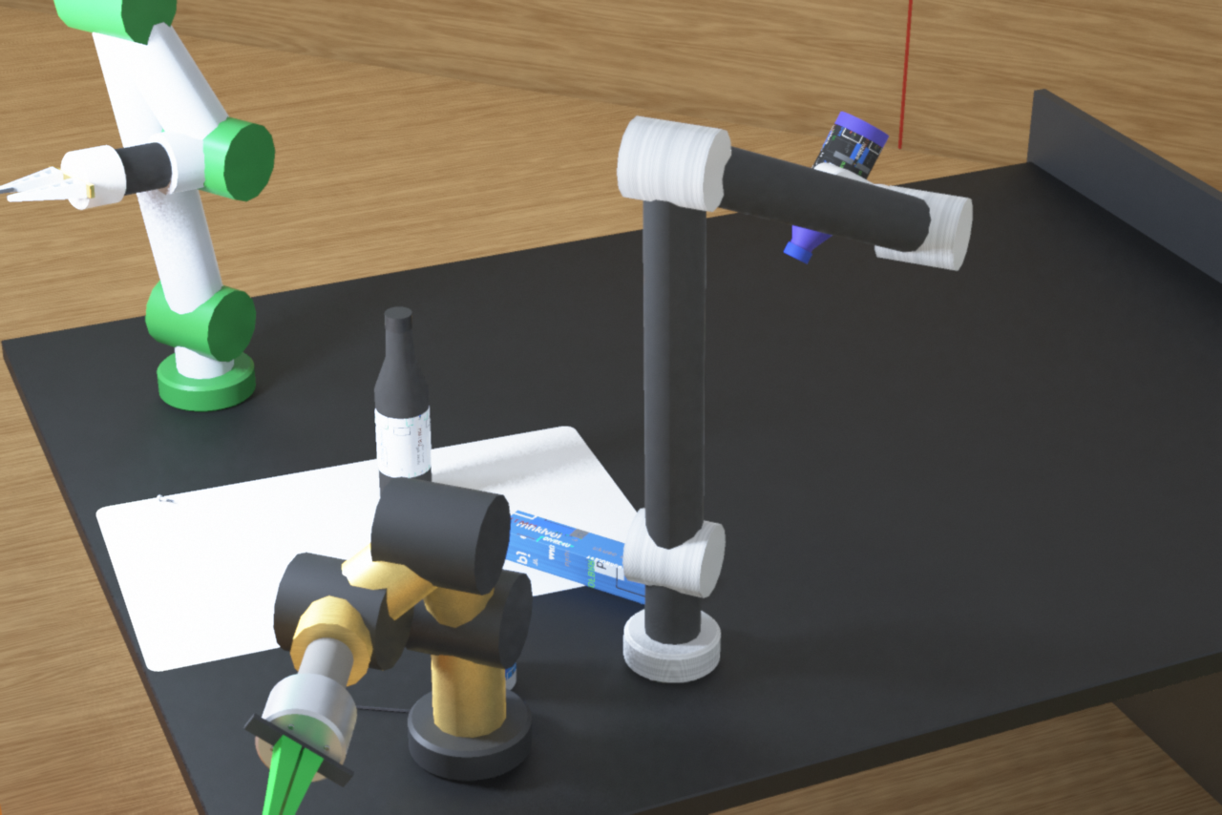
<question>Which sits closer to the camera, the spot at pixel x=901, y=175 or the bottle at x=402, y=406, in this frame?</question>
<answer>bottle at x=402, y=406</answer>
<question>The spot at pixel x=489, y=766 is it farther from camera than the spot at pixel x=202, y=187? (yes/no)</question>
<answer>No</answer>
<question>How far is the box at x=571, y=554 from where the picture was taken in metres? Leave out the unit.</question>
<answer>2.36</answer>
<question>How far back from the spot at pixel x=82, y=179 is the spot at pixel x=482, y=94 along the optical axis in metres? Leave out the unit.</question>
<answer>3.44</answer>
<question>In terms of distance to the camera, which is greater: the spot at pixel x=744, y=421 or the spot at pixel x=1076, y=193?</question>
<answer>spot at pixel x=1076, y=193</answer>
